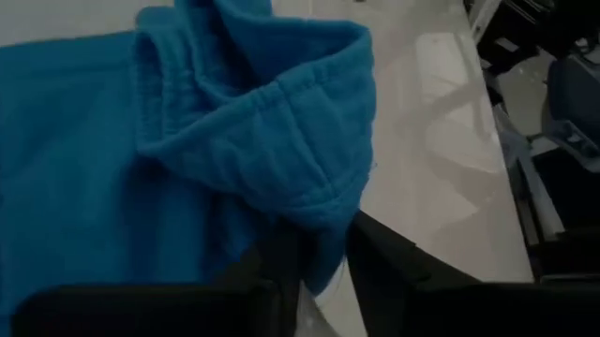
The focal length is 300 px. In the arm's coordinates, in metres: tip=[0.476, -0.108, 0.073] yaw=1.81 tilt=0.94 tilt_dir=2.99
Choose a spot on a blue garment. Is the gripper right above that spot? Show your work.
Blue garment: at (170, 87)
Going straight down, the gripper lands at: (330, 224)
Gap right in the image: about -0.063 m
Gap up in the image: about 0.051 m
Image right, in the arm's axes = (cos(yaw), sin(yaw)) = (cos(1.81), sin(1.81)) = (-0.237, 0.972)
Image up, in the arm's axes = (-sin(yaw), cos(yaw)) = (-0.972, -0.237)
Move = gap right * image right + gap up * image up = -0.063 * (-0.237, 0.972) + 0.051 * (-0.972, -0.237) = (-0.035, -0.073) m
Goal = tip + move = (0.476, -0.108) + (-0.035, -0.073) = (0.441, -0.181) m
Distance to move = sqrt((-0.035)^2 + (-0.073)^2) = 0.081 m
Lined up (within 0.02 m)? 0.081 >= 0.02, so no
